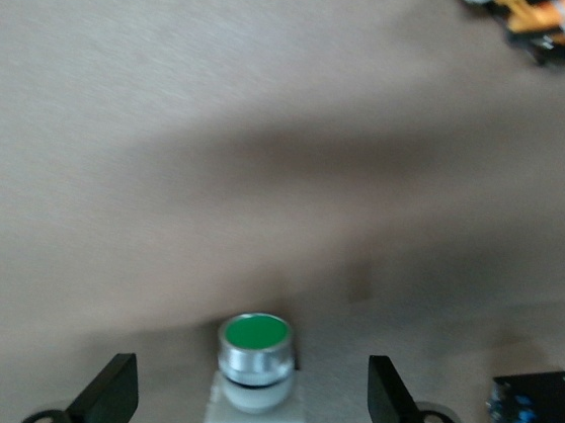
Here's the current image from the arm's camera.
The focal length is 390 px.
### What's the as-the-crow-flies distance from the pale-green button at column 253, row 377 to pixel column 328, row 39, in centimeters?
approximately 12.3 cm

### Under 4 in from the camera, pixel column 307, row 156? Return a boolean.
false

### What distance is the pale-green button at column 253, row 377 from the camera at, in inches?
approximately 5.7 in

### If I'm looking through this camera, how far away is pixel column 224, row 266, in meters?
approximately 0.158 m

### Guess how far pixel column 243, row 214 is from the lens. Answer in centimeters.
approximately 15.1 cm

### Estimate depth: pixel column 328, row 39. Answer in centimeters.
approximately 13.3 cm

